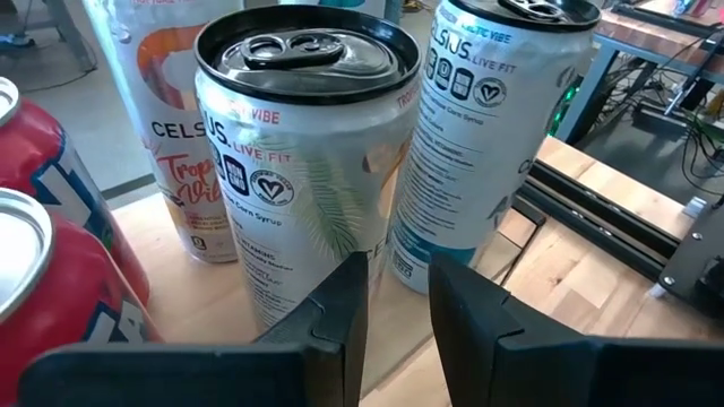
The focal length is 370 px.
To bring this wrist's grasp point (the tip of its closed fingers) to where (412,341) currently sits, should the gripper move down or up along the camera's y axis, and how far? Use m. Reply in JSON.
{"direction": "down", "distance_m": 0.057}

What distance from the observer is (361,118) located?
0.266ft

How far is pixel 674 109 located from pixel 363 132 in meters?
2.723

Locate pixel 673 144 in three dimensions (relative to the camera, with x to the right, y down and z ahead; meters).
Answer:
(1.787, -0.361, 2.094)

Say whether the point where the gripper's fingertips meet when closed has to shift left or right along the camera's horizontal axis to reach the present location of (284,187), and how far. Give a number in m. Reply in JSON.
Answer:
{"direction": "left", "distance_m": 0.030}

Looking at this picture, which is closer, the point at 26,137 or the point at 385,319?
the point at 26,137

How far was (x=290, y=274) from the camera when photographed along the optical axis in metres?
0.116

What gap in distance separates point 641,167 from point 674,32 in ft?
3.029

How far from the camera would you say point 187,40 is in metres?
0.132

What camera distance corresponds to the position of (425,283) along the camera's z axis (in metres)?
0.212

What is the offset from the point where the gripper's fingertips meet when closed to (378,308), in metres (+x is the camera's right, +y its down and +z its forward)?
(-0.002, 0.041, 0.107)

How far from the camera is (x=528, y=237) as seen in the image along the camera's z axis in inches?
18.66

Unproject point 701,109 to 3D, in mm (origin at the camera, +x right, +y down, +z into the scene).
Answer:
(1906, -551, 2048)

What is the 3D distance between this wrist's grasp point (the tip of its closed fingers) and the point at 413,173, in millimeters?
73

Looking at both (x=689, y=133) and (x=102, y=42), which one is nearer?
(x=102, y=42)

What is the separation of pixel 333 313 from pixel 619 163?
2.304 m

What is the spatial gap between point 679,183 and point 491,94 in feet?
7.585

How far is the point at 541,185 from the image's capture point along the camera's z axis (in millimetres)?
535

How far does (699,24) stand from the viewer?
117.1cm

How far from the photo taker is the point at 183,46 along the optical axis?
0.133 metres

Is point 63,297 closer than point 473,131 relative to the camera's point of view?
Yes

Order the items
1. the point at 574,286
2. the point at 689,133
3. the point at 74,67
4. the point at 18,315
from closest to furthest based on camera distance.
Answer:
the point at 18,315 < the point at 574,286 < the point at 689,133 < the point at 74,67

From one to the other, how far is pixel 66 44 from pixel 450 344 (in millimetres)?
3379

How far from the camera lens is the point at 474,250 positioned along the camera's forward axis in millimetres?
190

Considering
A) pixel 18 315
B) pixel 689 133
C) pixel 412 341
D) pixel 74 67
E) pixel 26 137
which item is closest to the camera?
pixel 18 315

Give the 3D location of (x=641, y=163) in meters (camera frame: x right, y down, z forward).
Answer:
(1.483, -0.231, 1.937)

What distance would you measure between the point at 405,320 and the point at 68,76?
113.71 inches
